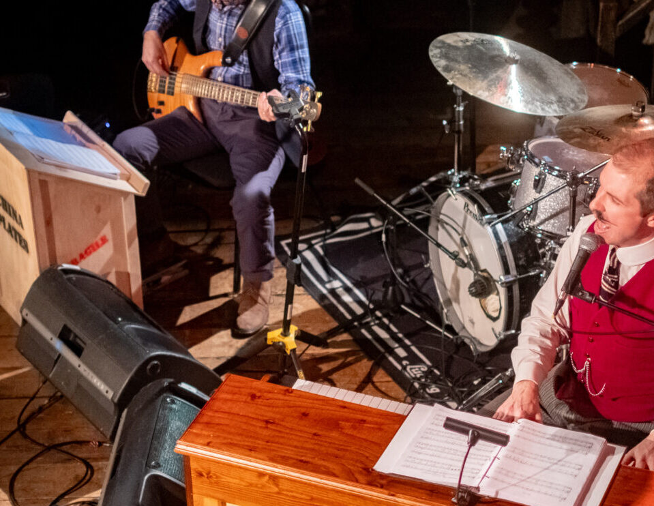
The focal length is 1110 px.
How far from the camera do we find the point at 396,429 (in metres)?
2.70

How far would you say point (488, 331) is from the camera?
14.8 feet

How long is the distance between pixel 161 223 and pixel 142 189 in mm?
803

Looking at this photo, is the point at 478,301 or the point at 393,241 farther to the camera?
the point at 393,241

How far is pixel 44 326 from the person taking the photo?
429 centimetres

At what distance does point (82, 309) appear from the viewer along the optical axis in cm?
417

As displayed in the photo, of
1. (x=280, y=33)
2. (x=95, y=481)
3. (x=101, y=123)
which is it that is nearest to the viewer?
(x=95, y=481)

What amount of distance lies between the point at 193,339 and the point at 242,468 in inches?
91.6

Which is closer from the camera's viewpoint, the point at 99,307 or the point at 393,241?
the point at 99,307

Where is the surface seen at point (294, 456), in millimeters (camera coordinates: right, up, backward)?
(-77, -481, -2613)

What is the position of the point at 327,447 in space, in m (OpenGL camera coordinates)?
(0.00, -0.47, -2.66)

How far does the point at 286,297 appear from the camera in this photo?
169 inches

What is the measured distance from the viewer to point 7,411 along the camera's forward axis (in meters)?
4.50

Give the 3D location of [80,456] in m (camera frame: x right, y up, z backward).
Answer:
(-0.94, -0.78, -4.22)

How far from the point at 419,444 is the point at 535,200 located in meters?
1.70

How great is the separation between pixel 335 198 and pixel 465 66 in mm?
1925

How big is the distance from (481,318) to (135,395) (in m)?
1.48

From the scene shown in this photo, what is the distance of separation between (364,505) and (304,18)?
2919mm

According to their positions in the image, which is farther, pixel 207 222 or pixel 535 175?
pixel 207 222

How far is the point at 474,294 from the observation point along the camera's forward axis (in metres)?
4.40

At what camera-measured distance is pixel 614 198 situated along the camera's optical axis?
2.95 meters

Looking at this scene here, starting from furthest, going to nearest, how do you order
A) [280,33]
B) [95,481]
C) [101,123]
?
[101,123]
[280,33]
[95,481]

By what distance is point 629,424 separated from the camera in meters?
3.21
